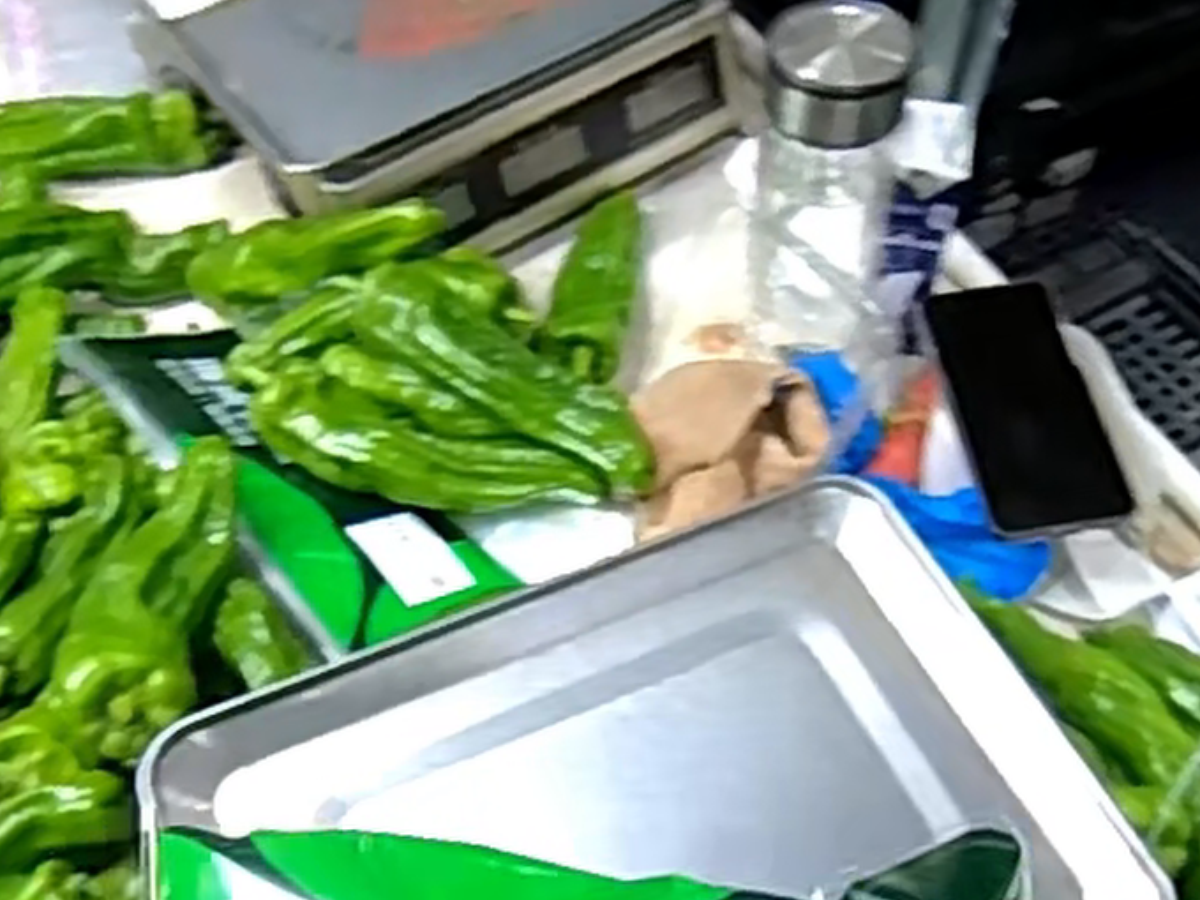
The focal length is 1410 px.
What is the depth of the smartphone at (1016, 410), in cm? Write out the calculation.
Opposite edges: (970, 289), (1073, 532)
True size parallel to the image plane ≈ 12.9 cm
Size in the image = √((1073 − 970)² + (532 − 289)²) = 264 px
Depth = focal length × true size ÷ size in the image = 1410 × 12.9 ÷ 264 = 68.9 cm
